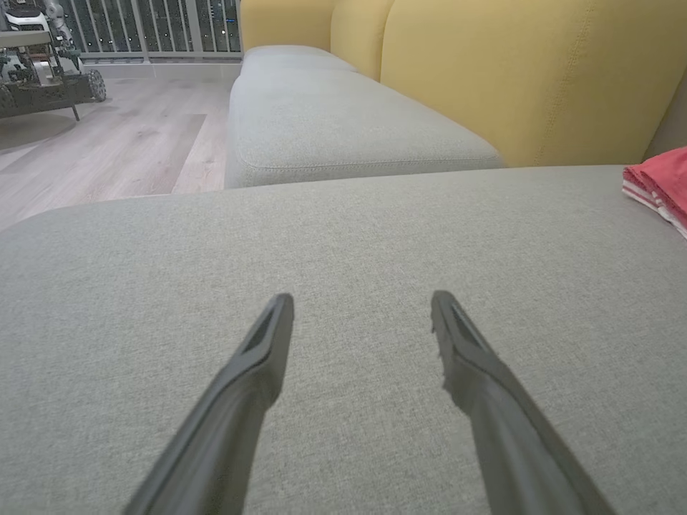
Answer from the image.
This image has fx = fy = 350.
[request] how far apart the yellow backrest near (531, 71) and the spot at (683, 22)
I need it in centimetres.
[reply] Roughly 27.2 centimetres.
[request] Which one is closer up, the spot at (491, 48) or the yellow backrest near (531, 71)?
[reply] The yellow backrest near (531, 71).
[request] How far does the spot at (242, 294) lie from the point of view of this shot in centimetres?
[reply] Roughly 25.7 centimetres.
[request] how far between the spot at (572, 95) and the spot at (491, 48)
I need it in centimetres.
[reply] Roughly 25.8 centimetres.
